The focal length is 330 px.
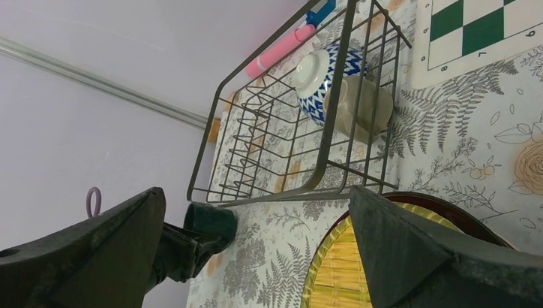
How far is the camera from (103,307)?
8.9 cm

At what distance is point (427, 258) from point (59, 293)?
8.8 centimetres

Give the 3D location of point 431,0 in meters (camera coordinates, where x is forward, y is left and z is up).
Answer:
(0.389, -0.189, 0.181)

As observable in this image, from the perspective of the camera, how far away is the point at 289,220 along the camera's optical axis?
1.627ft

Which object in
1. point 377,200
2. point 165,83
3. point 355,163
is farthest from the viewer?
point 165,83

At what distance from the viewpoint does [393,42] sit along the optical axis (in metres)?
0.426

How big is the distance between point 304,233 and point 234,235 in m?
0.224

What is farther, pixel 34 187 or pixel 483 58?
pixel 34 187

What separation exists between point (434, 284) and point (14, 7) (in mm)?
961

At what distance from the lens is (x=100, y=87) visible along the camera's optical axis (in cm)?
91.2

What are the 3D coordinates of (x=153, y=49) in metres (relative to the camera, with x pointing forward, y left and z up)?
(0.798, 0.296, 0.262)

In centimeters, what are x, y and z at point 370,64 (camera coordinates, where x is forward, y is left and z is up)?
(45.1, -13.5, 12.3)

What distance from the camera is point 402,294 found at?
0.097 m

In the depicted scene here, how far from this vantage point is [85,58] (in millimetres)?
842

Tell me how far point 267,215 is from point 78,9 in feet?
2.039

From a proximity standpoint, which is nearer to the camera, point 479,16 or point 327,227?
point 479,16

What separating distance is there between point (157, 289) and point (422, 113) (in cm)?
76.0

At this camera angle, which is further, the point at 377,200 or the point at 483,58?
the point at 483,58

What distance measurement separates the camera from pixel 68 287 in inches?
2.88

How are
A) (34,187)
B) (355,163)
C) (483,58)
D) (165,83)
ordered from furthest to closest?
(165,83) > (34,187) > (355,163) > (483,58)

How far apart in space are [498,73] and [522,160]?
8.5cm

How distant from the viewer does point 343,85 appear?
0.350 meters

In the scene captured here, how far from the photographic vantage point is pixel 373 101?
0.338 m
